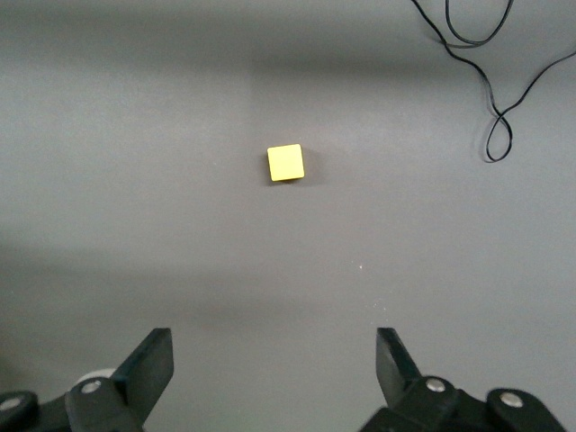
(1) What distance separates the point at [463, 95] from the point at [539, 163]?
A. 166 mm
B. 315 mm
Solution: A.
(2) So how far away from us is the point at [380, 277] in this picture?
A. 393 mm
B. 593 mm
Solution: B.
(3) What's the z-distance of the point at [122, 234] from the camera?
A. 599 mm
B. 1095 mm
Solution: A.
